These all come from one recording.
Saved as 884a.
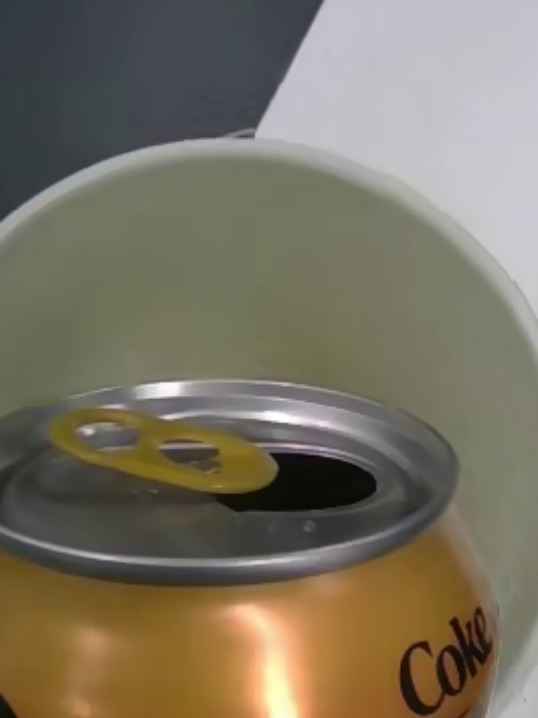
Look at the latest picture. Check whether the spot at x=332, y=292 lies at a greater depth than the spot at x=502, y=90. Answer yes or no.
No

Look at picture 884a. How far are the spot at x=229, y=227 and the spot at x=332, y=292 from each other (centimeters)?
4.9

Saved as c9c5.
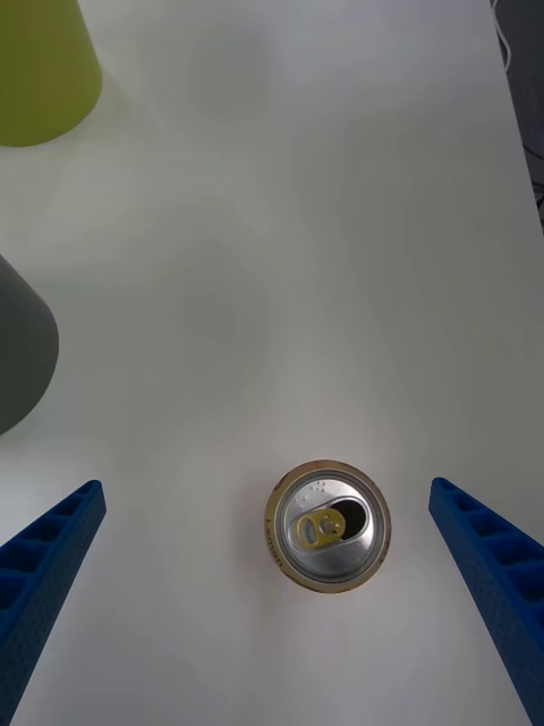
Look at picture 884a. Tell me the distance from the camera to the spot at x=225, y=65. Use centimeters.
146.1

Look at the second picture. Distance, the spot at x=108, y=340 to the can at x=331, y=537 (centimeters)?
26.8

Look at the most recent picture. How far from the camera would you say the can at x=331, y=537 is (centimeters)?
21.7

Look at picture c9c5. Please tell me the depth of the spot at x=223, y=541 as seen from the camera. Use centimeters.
33.6

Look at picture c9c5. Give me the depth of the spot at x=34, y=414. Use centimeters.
37.4

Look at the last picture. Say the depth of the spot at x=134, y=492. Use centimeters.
35.0

